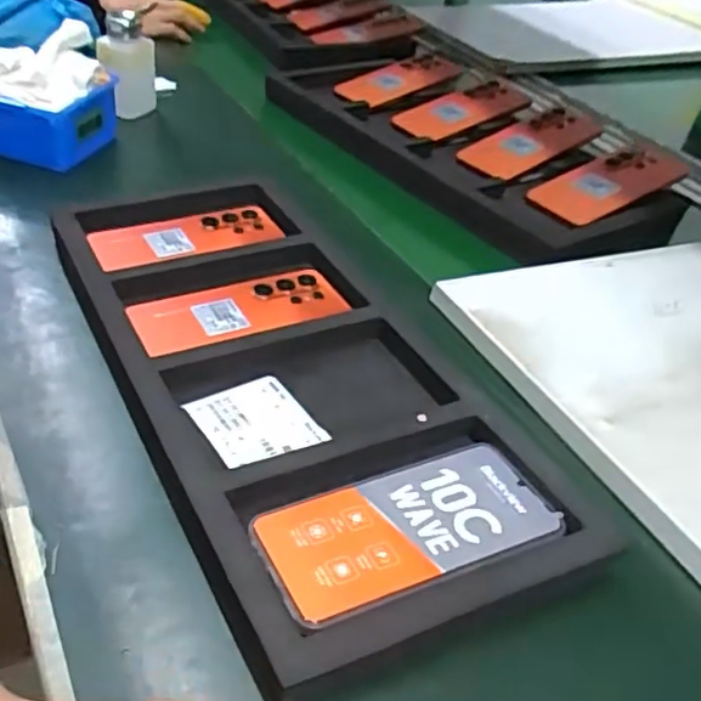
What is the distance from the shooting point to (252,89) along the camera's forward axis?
1.080 meters

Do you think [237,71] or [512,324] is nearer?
[512,324]

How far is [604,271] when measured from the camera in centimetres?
68.6

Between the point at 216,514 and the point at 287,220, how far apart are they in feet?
1.169

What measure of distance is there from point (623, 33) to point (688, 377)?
3.788 ft

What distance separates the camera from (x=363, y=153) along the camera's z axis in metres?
0.886

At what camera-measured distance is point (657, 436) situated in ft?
1.663

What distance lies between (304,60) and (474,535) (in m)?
0.852

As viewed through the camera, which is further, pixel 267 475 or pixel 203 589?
pixel 203 589

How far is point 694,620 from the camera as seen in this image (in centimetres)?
39.0

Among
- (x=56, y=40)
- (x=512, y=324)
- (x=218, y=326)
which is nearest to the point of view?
(x=218, y=326)

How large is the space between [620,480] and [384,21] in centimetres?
95.9

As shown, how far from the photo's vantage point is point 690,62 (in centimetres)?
136.5

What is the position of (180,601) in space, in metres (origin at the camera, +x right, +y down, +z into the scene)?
(-0.167, 0.246, 0.639)

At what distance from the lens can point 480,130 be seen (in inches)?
36.36

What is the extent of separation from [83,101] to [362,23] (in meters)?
0.605

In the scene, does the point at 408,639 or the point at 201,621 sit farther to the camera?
the point at 201,621

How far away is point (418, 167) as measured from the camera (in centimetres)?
83.2

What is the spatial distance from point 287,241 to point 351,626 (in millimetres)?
369

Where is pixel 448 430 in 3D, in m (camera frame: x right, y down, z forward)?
(0.060, 0.055, 0.470)

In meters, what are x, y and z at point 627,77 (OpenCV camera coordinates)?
(0.431, -0.430, 1.290)

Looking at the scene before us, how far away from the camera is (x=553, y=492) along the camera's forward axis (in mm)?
439

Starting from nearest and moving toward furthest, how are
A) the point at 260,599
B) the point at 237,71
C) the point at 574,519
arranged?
the point at 260,599
the point at 574,519
the point at 237,71
